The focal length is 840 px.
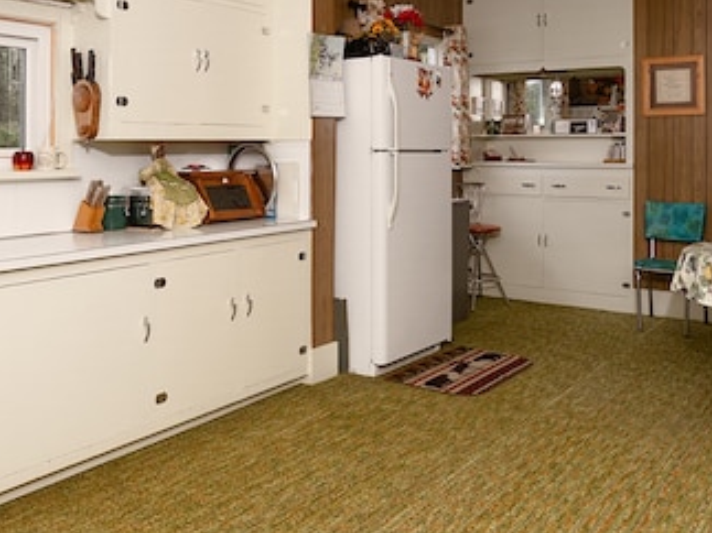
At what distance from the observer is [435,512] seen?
9.70 feet

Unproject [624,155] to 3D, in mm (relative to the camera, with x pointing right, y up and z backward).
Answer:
(2160, 893, -6767)

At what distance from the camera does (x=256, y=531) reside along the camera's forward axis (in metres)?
2.80

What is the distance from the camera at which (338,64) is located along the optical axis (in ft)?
14.9

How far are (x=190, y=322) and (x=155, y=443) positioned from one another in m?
0.54

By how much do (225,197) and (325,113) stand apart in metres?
0.72

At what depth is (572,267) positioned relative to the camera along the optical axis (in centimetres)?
691

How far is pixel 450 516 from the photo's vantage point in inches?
115

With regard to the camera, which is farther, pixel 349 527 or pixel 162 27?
pixel 162 27

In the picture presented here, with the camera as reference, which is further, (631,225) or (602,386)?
(631,225)

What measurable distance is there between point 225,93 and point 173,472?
6.21 ft

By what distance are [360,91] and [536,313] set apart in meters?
2.76

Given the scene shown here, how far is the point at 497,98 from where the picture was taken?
7703mm

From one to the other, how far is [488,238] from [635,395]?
304cm

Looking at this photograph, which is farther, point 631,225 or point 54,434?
point 631,225

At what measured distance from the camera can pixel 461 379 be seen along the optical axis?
183 inches

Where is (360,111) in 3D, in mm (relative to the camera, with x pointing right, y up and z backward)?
(24, 862, -4670)

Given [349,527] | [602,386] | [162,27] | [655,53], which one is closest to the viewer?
[349,527]

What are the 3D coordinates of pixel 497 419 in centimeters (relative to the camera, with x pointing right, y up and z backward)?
(67, -73, -397)

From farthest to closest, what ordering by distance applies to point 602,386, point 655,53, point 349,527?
point 655,53
point 602,386
point 349,527

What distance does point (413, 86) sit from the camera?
4822 millimetres

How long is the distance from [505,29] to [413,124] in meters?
2.74

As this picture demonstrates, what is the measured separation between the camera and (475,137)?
745 cm
